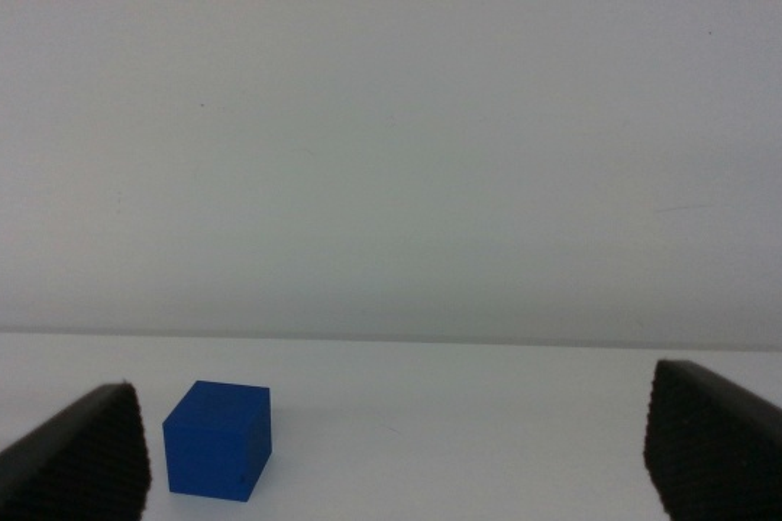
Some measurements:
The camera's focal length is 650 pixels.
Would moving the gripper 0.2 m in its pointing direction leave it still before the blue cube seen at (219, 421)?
yes
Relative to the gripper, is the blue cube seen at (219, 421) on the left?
yes
